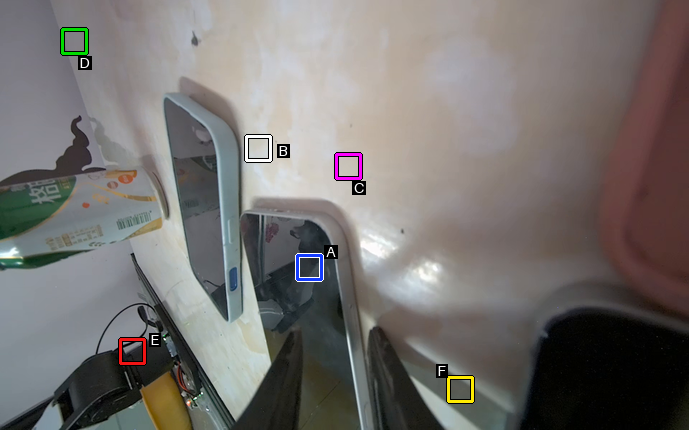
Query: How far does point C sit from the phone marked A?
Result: 4.7 centimeters
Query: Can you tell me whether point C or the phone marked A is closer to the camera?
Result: Point C
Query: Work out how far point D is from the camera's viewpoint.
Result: 35.5 centimeters
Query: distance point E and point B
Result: 52.1 centimeters
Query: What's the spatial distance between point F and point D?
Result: 57.9 centimeters
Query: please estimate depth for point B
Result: 11.6 centimeters
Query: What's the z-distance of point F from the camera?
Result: 7.7 centimeters
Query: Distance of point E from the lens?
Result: 42.6 centimeters
